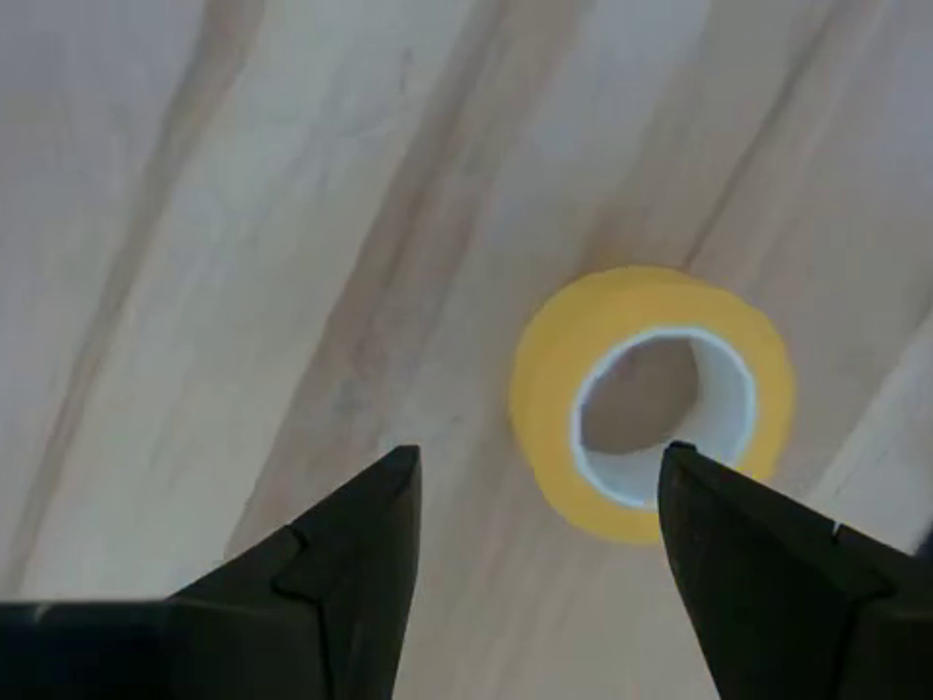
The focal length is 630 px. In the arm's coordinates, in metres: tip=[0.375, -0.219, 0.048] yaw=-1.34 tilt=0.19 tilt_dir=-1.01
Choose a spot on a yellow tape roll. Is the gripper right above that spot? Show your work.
Yellow tape roll: at (624, 308)
Spot straight below the gripper: (484, 381)
Gap right in the image ≈ 0.025 m
Gap up in the image ≈ 0.022 m
Image right, in the arm's axes = (cos(yaw), sin(yaw)) = (cos(-1.34), sin(-1.34)) = (0.229, -0.973)
Image up, in the arm's axes = (-sin(yaw), cos(yaw)) = (0.973, 0.229)
Move = gap right * image right + gap up * image up = 0.025 * (0.229, -0.973) + 0.022 * (0.973, 0.229) = (0.027, -0.019) m
Target = tip + move = (0.375, -0.219) + (0.027, -0.019) = (0.402, -0.238) m
Length of the move = sqrt(0.027^2 + (-0.019)^2) = 0.033 m
Lined up (within 0.02 m)? 0.033 >= 0.02, so no
